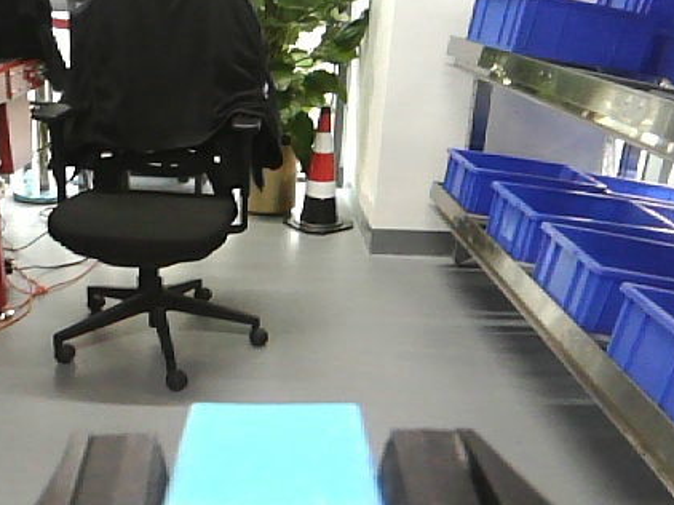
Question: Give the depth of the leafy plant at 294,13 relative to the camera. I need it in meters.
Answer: 3.144

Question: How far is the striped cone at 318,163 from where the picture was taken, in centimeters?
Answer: 330.7

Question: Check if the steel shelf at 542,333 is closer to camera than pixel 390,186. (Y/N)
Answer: Y

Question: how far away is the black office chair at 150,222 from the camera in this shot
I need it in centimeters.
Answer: 207.2

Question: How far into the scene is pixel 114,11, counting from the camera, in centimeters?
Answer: 225.4

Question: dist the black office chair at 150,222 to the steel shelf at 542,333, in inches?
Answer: 40.5

